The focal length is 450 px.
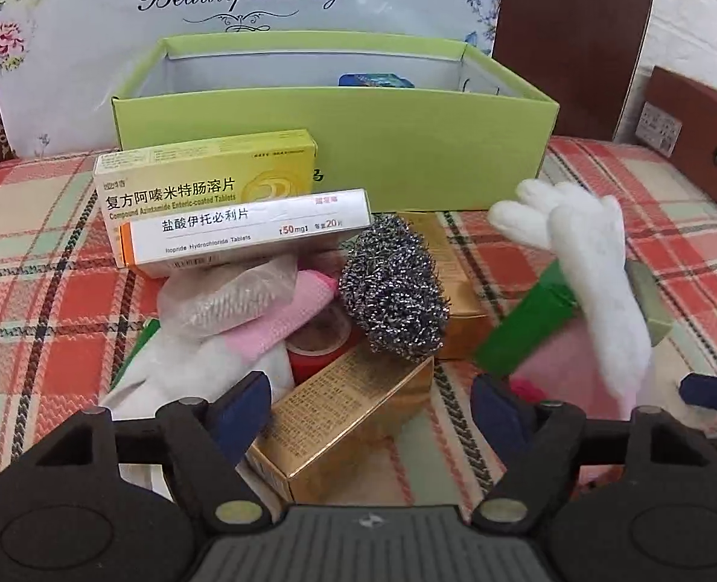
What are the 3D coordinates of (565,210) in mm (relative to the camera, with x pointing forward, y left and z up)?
(167, -84, 32)

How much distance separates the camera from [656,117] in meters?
0.460

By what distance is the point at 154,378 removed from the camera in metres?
0.155

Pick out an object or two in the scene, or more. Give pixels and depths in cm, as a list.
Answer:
- gold box [343, 417]: 15.3 cm
- steel scourer [395, 290]: 17.6 cm
- green carton [533, 326]: 18.8 cm
- green storage box [425, 154]: 27.2 cm
- white glove [588, 275]: 15.8 cm

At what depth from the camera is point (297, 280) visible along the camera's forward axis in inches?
7.66

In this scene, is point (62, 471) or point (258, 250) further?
point (258, 250)

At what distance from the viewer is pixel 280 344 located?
190 mm

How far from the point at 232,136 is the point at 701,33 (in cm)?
65.8

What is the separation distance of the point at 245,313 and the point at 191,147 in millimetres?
103

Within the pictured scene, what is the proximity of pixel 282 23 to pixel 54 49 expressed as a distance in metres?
0.209

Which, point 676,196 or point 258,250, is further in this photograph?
point 676,196

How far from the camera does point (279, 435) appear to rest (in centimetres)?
14.2

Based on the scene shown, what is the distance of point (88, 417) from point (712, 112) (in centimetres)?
60.3

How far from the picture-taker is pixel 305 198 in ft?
0.658

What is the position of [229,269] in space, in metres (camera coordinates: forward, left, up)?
(0.190, 0.056, 0.009)

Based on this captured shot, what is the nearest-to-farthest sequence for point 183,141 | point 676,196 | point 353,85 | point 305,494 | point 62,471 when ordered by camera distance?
point 62,471 → point 305,494 → point 183,141 → point 353,85 → point 676,196

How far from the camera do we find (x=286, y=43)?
0.340 meters

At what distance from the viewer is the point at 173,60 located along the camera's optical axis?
1.071ft
